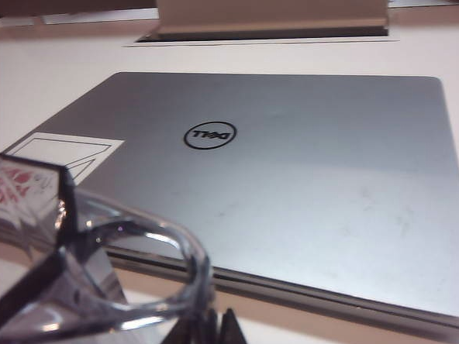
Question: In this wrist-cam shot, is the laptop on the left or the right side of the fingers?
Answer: Right

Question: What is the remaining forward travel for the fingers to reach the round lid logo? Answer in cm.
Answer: ~17.9 centimeters

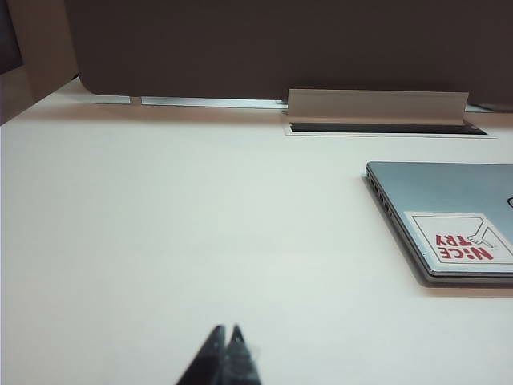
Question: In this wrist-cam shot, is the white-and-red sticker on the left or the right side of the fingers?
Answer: Right

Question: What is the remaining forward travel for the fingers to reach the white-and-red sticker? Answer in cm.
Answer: ~24.2 centimeters

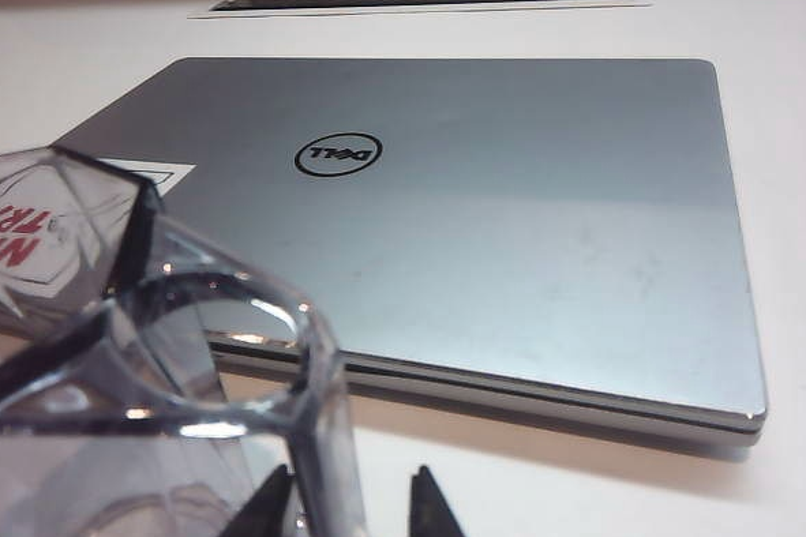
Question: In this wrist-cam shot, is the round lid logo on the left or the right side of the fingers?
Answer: Left

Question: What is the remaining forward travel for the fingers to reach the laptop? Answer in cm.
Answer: ~13.0 centimeters

